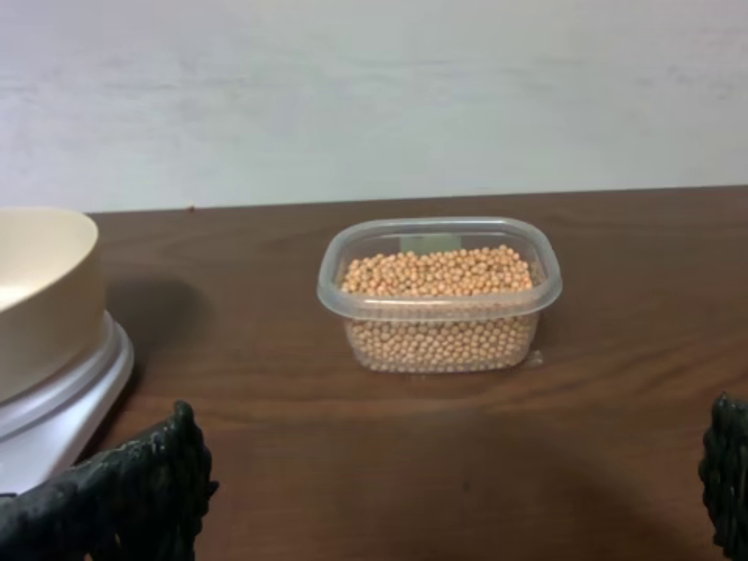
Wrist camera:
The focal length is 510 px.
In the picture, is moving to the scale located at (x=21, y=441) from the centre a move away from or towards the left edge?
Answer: Towards
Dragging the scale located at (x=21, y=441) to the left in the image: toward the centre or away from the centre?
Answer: Away from the centre
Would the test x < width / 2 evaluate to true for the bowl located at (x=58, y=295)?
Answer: Yes
